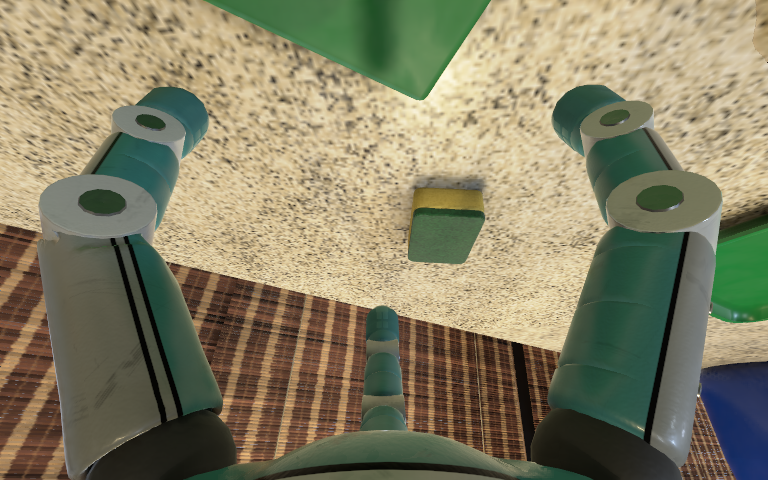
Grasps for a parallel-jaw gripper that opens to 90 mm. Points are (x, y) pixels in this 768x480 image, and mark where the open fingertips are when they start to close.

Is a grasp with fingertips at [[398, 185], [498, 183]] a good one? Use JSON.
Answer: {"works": false, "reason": "slips"}

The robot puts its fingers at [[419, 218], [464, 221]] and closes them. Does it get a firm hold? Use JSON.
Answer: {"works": false, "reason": "too_narrow"}

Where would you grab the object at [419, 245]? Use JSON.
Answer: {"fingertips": [[399, 218], [486, 217]]}

